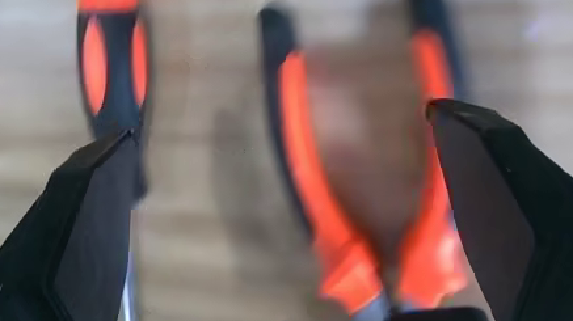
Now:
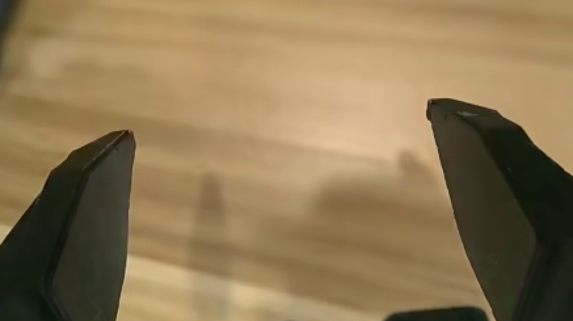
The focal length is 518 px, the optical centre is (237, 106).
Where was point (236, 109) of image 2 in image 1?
hidden
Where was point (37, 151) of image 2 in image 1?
[219, 275]
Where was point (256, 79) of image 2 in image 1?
hidden
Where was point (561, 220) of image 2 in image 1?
on the gripper
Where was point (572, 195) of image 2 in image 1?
on the gripper
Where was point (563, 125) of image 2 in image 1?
out of view
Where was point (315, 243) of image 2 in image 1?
out of view
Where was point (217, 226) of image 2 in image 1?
out of view
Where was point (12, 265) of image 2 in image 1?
on the gripper
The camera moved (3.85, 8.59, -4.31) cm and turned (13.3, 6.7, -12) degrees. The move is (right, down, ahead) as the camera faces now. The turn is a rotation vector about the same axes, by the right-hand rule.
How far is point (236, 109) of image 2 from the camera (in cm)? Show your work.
Match in image 1: hidden, so can't triangulate
Estimated depth ~ 21.3 cm
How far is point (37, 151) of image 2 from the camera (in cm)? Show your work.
Match in image 1: (219, 275)
Lens distortion: small
Corrected for the turn = (219, 275) rotated by (-13.3, -6.7, 12) degrees = (99, 409)
Disparity in y = 409 - 151 = 258 px
Pixels from centre = 409 - 106 = 303 px
Depth = (focal length * move down - pixels from centre * move ahead) / disparity = (518 * 8.59 - 303 * (-4.31)) / 258 = (4449.62 - (-1305.93)) / 258 = 5755.55 / 258 = 22.3 cm
